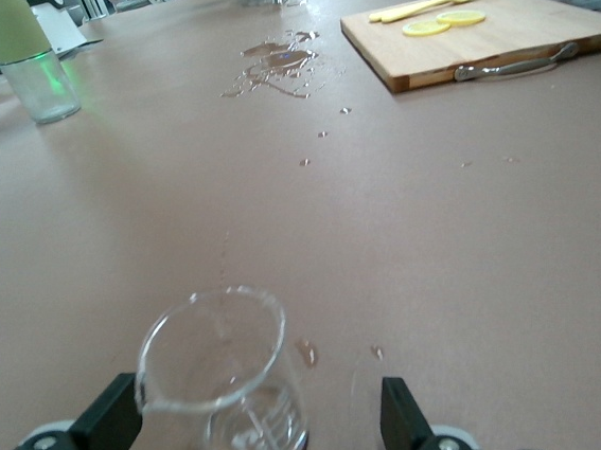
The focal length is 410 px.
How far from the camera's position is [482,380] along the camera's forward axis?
16.2 cm

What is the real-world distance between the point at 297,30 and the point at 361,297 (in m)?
0.657

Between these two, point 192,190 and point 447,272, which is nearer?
point 447,272

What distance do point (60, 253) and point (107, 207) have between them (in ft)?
0.193

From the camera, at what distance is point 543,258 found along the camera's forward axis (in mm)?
207

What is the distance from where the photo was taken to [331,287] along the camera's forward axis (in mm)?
218

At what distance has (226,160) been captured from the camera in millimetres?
368

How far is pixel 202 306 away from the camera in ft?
0.734

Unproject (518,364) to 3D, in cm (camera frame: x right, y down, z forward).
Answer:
(8.8, 5.6, 16.4)

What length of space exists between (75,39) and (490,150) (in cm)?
109.1

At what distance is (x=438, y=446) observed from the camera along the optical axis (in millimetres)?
104

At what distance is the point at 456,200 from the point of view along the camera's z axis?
25.8 centimetres

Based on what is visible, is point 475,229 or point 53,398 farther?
point 475,229

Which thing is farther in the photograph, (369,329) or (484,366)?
(369,329)

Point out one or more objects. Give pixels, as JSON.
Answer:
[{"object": "clear glass beaker", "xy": [228, 389]}]

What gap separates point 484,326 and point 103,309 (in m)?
0.205

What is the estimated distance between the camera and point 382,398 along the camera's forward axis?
0.145m

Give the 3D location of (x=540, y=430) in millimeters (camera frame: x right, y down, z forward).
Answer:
(84, 73, 143)
